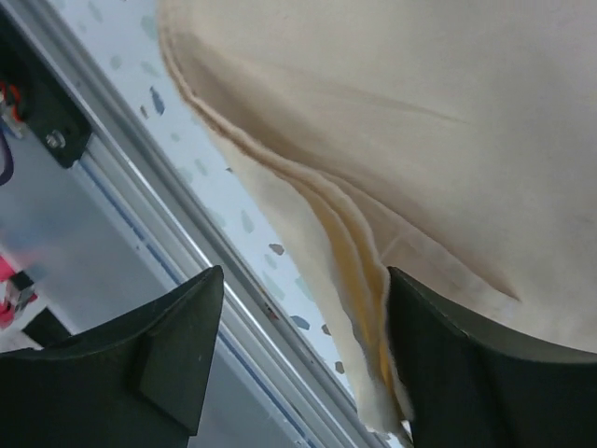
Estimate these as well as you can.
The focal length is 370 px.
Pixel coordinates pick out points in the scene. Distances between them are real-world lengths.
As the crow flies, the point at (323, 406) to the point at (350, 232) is 21 cm.
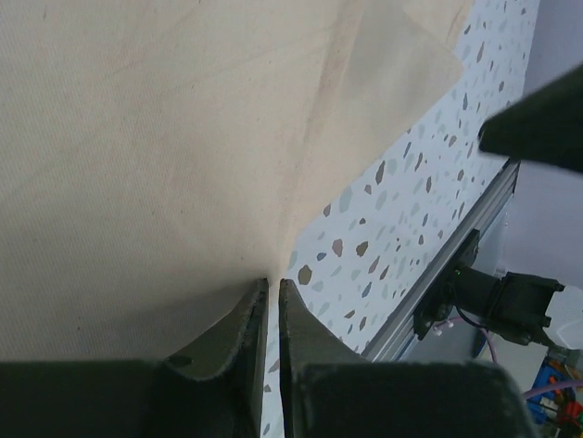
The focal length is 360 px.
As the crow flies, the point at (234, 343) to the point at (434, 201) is 39 cm.
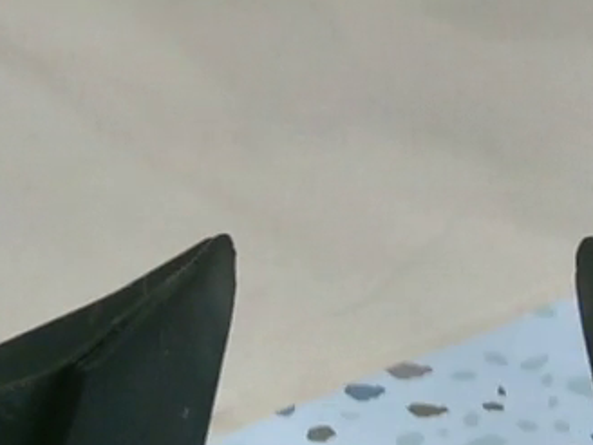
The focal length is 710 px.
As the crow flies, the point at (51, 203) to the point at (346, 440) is 19 cm.
